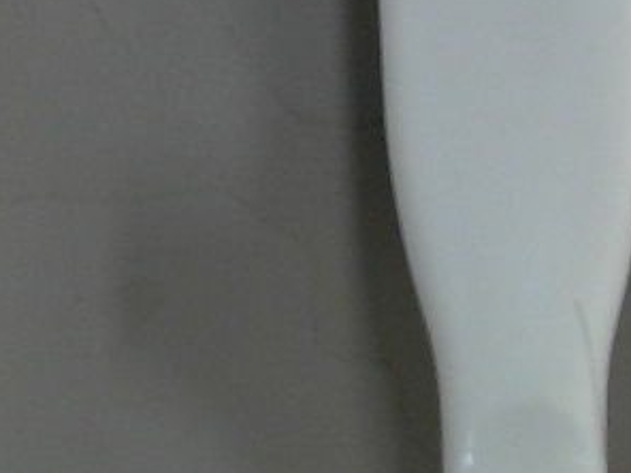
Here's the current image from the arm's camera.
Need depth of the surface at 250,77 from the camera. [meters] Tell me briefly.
The depth of the surface at 250,77 is 0.195m.
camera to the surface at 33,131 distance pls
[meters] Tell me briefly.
The surface at 33,131 lies at roughly 0.201m from the camera.
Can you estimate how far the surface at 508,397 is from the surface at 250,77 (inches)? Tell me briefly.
The surface at 250,77 and the surface at 508,397 are 3.4in apart.
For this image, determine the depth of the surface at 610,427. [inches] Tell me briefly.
From the lens, the surface at 610,427 is about 7.7in away.
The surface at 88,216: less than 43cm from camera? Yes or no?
Yes
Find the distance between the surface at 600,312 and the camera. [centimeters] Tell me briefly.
Looking through the camera, the surface at 600,312 is about 14.1cm away.
